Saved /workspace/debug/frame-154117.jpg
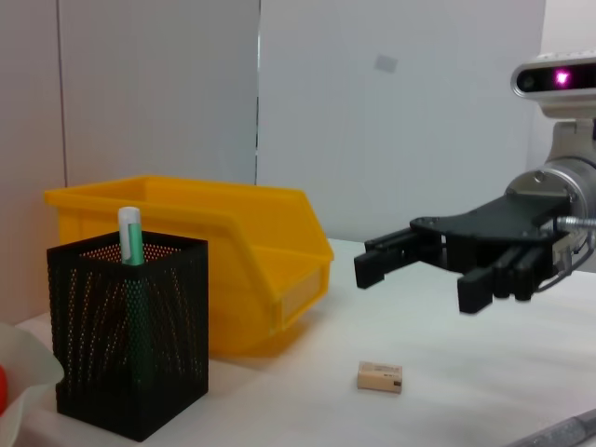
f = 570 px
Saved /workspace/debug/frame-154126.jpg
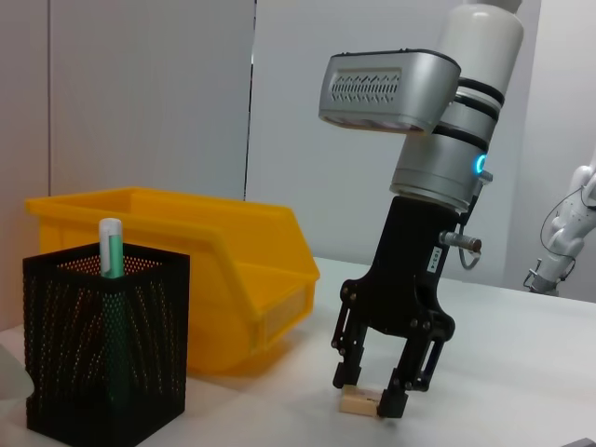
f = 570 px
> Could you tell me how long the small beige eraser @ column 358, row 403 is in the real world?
2.7 cm
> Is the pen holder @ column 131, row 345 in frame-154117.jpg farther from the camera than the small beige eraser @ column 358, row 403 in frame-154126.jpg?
No
